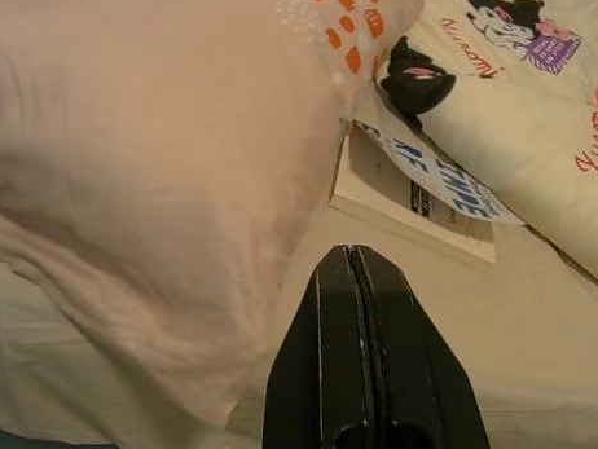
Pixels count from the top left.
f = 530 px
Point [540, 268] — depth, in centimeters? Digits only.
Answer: 60.4
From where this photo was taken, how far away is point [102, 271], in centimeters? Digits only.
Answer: 40.0
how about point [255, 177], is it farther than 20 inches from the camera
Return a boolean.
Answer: false
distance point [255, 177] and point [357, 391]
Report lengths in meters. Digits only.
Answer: 0.318
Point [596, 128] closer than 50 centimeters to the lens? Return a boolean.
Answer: false
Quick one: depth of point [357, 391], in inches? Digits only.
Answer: 2.8
